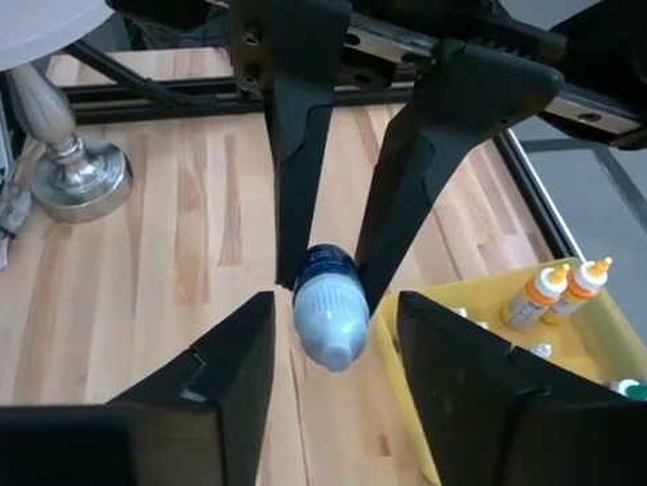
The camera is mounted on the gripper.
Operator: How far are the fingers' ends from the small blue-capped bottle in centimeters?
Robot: approximately 1.3 centimetres
